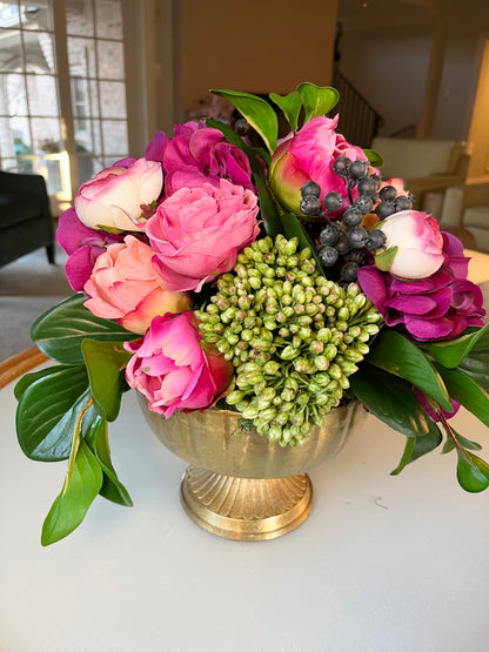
The estimated depth of the pedestal bowl base from the camera is seventy-three centimetres.
Relative to the camera, the point at (219, 552) is deeper than the dark purple berry cluster at (349, 217) by fifteen centimetres.
Measured from the camera, the farther of the pink rose at (201, 233) and the point at (88, 539) is the point at (88, 539).
Measured in 3D, the distance from the fluted metal bowl at (247, 470) to the dark purple berry cluster at (349, 217) is twenty-four centimetres.
The range from the camera to the green flower bud cluster at (287, 336) is fifty-six centimetres.
In camera coordinates, the point at (220, 241) has a depth of fifty-four centimetres.
The fluted metal bowl at (247, 470) has a depth from the camera of sixty-five centimetres.
